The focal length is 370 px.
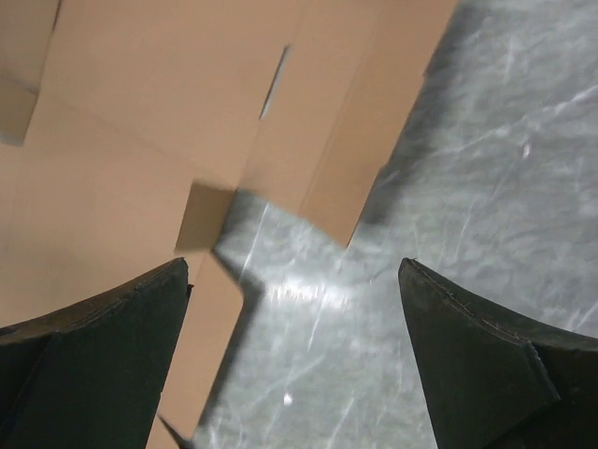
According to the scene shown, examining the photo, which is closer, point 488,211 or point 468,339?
point 468,339

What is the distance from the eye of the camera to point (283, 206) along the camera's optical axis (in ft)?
0.98

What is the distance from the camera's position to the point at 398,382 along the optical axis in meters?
0.28

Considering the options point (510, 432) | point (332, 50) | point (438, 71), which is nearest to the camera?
point (510, 432)

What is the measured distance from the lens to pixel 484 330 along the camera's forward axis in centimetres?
7.9

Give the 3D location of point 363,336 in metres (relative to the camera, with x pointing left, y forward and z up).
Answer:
(-0.045, 0.285, -0.088)

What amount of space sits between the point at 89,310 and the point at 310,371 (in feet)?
0.79

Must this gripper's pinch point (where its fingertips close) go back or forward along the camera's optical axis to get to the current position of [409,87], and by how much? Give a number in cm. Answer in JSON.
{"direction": "forward", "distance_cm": 7.3}

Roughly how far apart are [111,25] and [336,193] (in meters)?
0.28

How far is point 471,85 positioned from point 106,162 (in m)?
0.33

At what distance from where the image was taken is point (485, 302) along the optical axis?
0.10 meters

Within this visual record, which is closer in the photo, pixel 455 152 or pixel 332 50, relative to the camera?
pixel 455 152

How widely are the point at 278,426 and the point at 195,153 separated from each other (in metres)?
0.25

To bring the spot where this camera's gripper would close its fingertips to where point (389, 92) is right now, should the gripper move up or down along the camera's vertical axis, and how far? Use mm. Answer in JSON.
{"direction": "up", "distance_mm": 102}

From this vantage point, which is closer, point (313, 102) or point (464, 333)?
point (464, 333)

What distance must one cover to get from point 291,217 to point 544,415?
24.5 cm

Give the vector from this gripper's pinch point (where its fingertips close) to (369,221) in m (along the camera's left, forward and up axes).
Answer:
(-0.053, 0.128, 0.019)

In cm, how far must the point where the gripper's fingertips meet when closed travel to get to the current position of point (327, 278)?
14.6

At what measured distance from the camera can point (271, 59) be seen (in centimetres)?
29.5

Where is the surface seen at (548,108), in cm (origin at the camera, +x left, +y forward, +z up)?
(-15.6, 23.3, 7.3)

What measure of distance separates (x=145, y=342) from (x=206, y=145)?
0.24m

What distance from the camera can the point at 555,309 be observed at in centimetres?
24.0

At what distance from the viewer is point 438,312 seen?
10.7cm

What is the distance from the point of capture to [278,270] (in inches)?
12.03

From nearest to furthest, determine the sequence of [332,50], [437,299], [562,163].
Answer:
[437,299]
[562,163]
[332,50]

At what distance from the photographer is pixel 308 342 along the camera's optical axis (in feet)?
0.99

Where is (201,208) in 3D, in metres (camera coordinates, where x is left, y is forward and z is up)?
(0.080, 0.280, 0.011)
